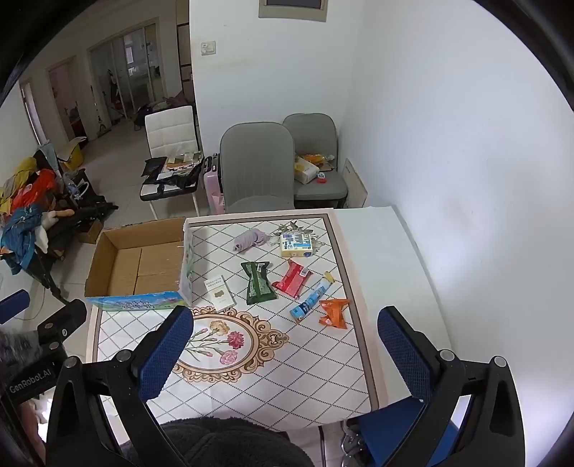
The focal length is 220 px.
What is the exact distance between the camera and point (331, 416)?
1.327 feet

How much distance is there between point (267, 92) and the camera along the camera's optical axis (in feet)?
3.66

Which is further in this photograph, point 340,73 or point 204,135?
point 204,135

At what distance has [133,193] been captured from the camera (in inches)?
71.66

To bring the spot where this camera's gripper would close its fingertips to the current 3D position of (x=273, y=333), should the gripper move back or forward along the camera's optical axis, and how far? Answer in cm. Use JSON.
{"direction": "forward", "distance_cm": 40.3}

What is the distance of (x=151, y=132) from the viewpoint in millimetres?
1239

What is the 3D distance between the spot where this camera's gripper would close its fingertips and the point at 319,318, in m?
0.47

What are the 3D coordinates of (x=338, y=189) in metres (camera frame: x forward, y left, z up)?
(1.291, -0.322, 0.325)

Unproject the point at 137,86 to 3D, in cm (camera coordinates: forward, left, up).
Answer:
(262.8, 279.0, 295.3)

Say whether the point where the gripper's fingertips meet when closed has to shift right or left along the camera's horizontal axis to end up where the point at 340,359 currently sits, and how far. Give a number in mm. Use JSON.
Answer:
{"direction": "right", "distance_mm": 140}

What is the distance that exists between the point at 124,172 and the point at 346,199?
2.48 metres

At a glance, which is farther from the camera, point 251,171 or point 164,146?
point 164,146

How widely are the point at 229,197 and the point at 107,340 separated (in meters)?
0.91

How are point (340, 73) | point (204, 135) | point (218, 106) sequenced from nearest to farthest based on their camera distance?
1. point (340, 73)
2. point (218, 106)
3. point (204, 135)

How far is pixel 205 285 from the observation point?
1.954 feet

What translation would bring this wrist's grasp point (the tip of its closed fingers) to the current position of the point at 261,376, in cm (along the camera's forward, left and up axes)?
(33.4, 6.0, -28.5)

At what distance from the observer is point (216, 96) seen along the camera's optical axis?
1093 millimetres

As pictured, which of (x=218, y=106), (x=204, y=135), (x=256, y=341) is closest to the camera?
(x=256, y=341)

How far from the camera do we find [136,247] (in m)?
0.64

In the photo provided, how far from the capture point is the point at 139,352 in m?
0.07

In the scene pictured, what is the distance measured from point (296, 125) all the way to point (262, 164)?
449mm

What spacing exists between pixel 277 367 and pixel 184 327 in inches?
18.17

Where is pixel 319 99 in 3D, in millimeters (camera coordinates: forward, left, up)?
(1162, -209, 901)

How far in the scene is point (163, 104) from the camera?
284.7 cm

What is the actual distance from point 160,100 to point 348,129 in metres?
3.69

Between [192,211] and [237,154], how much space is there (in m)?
0.87
